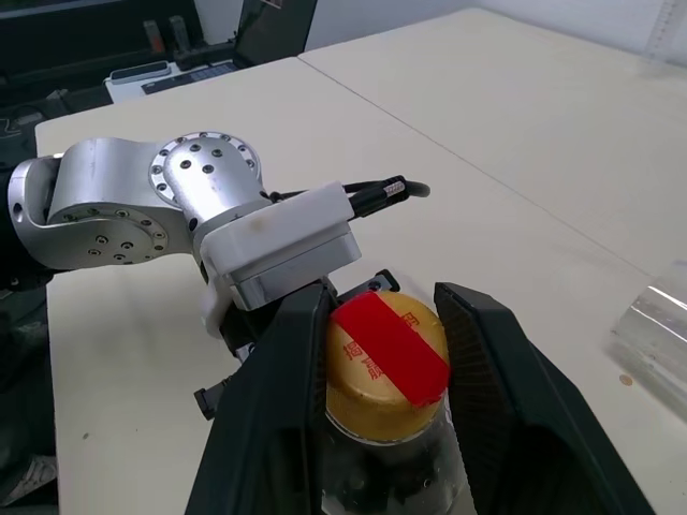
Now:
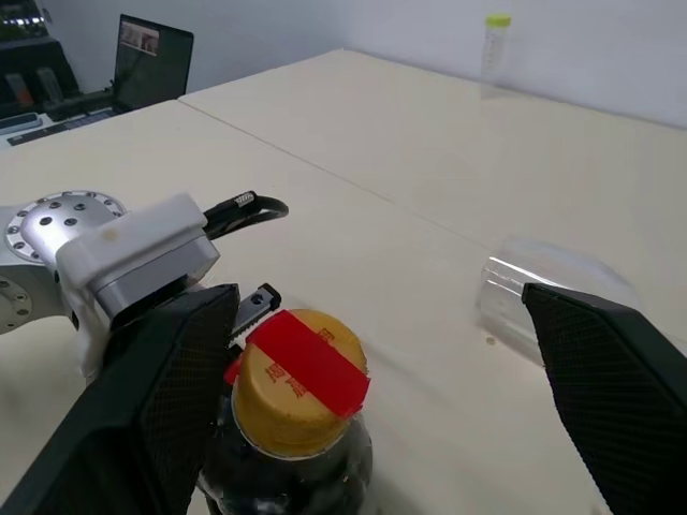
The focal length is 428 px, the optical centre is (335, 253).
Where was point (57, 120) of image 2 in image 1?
[184, 70]
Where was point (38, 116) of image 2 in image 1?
[168, 64]
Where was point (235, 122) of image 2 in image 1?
[354, 86]
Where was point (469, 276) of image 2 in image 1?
[605, 294]
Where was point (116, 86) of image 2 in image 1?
[238, 37]
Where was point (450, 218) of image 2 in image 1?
[587, 221]
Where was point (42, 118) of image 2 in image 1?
[171, 67]
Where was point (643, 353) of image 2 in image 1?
on the gripper
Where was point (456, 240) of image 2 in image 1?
[593, 249]
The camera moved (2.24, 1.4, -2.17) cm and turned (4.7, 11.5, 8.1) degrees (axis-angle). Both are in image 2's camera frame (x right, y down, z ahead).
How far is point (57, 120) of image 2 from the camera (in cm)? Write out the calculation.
Same point in image 1: (184, 70)
Lens distortion: small
Without the rotation = (184, 70) rotated by (-4.7, -11.5, -8.1) degrees = (61, 124)
Parallax in x = 61 - 57 = 4 px, too small to triangulate
Depth by eye ≈ 100.4 cm
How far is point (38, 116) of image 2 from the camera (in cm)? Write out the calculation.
Same point in image 1: (168, 64)
Lens distortion: small
Without the rotation = (168, 64) rotated by (-4.7, -11.5, -8.1) degrees = (41, 119)
Parallax in x = 41 - 38 = 3 px, too small to triangulate
Depth by eye ≈ 101.5 cm
